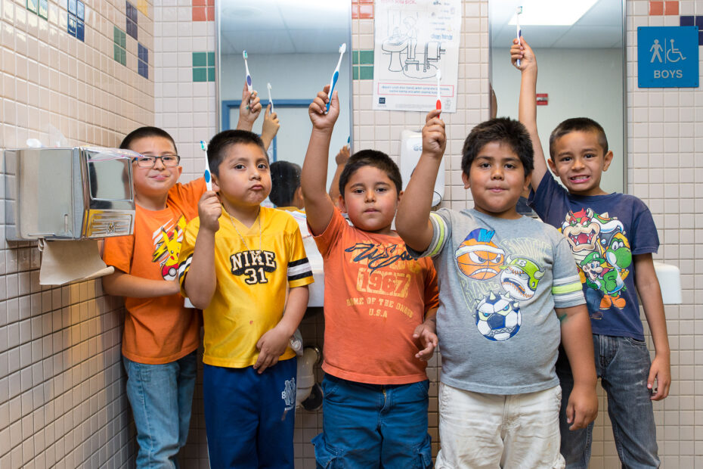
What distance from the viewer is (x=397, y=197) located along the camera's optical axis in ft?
4.74

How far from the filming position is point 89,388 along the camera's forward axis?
1.43 meters

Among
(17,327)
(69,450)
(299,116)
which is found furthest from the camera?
(299,116)

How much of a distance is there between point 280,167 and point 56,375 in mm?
976

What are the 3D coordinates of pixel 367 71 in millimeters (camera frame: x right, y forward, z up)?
(61, 1885, 615)

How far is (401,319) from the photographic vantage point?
1302mm

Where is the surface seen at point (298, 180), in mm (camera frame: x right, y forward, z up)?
(-201, 1882, 204)

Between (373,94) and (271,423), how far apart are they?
1.21 m

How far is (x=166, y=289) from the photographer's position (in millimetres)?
1408

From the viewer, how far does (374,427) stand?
4.18ft

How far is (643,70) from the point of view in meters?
1.89

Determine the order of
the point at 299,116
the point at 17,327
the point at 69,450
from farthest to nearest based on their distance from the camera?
the point at 299,116
the point at 69,450
the point at 17,327

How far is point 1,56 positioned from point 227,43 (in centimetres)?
92

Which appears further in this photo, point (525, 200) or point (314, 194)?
point (525, 200)

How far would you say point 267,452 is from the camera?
1378mm

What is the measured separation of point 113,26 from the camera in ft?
5.26

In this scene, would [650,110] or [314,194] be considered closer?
[314,194]

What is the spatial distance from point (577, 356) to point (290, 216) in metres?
0.86

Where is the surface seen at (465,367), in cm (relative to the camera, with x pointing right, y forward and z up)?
(27, 117, -31)

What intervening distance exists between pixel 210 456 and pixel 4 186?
85cm

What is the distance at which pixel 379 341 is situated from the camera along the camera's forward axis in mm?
1288

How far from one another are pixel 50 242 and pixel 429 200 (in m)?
0.86

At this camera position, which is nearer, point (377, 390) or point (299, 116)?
point (377, 390)
